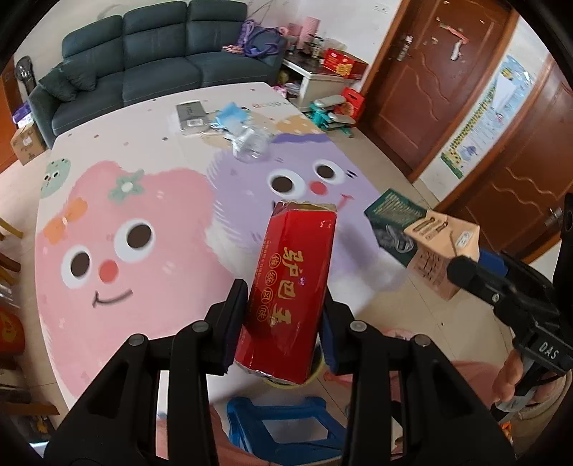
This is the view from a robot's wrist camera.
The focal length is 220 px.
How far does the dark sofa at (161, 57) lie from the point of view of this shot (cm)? Estimated at 128.1 centimeters.
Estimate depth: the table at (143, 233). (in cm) Estimated at 27.0 centimeters.
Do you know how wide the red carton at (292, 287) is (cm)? Close to 3.6 centimeters.
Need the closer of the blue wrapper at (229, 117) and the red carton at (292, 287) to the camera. The red carton sits closer.
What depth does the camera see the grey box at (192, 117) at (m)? About 0.394 meters.
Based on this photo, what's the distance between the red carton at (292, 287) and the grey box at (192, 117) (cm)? Just about 43.6 centimeters.
